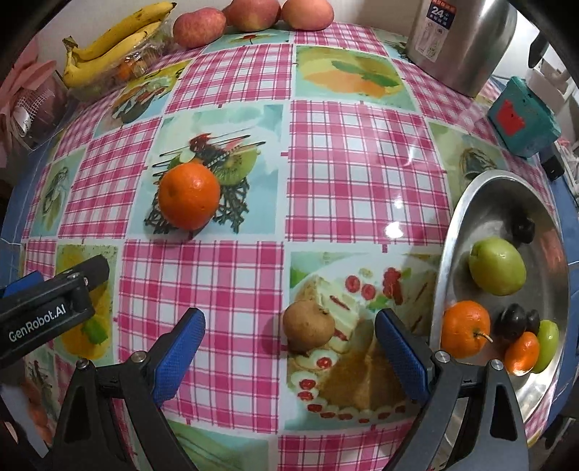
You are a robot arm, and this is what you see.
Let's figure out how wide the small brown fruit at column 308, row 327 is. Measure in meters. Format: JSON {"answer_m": 0.024}
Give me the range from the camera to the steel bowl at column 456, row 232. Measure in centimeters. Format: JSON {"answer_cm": 9.5}
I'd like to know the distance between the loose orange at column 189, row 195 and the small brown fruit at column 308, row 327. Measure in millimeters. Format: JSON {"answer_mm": 89}
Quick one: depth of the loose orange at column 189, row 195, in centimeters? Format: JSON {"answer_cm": 10.7}
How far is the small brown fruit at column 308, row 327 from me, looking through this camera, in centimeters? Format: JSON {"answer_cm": 9.8}
